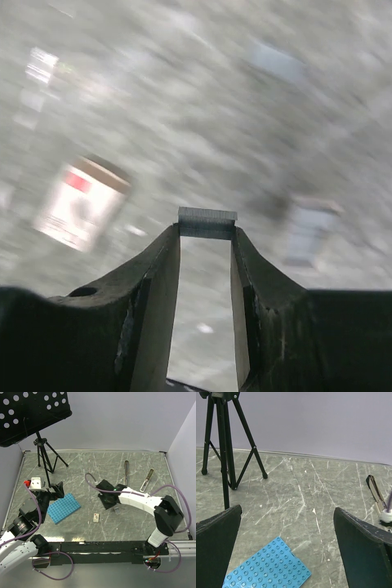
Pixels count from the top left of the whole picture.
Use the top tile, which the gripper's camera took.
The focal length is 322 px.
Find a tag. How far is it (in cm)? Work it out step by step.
Location: (79, 204)
Edge pixels: (64, 243), (105, 160)
Size in the image = √((105 - 64)² + (243 - 160)²) = 93 px
True size ≈ 5.9 cm
Distance from the camera = focal length · true size / size in the image = 322 · 5.9 / 93 = 20.4 cm
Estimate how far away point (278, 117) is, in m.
0.185
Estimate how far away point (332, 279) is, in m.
0.242
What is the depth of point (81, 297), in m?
0.068
